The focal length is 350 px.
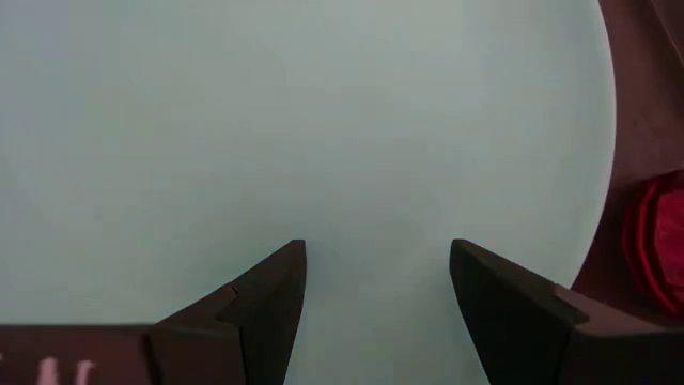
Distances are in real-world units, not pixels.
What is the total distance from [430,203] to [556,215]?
0.046 metres

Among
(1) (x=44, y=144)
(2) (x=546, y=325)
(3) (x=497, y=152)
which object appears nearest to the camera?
(2) (x=546, y=325)

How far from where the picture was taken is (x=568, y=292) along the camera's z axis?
0.069 m

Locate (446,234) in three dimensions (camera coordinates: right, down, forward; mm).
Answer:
(36, 14, 122)

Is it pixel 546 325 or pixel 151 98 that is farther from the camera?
pixel 151 98

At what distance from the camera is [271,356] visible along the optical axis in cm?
7.4

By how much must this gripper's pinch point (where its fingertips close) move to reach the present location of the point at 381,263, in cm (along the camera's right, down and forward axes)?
(0.2, 0.5, 0.9)

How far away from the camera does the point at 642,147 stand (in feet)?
0.453

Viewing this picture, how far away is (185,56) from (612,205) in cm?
16.5

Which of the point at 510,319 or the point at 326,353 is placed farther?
the point at 326,353

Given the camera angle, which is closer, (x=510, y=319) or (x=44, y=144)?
(x=510, y=319)

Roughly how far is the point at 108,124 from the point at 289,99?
0.179 feet

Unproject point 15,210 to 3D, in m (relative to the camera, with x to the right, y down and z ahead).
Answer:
(-0.090, 0.004, 0.093)

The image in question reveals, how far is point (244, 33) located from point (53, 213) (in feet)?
0.257

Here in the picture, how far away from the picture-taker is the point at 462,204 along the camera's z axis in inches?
4.86

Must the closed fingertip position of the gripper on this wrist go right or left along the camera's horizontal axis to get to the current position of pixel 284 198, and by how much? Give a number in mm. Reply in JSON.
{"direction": "left", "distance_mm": 30}

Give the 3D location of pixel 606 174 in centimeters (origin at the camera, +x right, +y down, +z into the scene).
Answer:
(9.7, -0.7, 12.6)

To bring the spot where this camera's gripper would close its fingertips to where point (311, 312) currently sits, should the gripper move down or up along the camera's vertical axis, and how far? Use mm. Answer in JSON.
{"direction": "down", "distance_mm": 19}

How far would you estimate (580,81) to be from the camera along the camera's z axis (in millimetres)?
127

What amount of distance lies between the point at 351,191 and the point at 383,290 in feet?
0.114

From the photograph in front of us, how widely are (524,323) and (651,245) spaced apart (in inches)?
3.77

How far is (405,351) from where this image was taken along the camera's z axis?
0.110 m

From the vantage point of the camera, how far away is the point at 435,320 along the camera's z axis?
113 mm

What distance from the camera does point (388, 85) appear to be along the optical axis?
121 millimetres

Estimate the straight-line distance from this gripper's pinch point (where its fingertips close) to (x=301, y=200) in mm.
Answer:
30

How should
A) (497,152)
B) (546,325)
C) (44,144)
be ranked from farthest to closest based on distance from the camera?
(497,152) > (44,144) > (546,325)

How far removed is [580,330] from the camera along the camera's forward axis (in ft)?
0.180
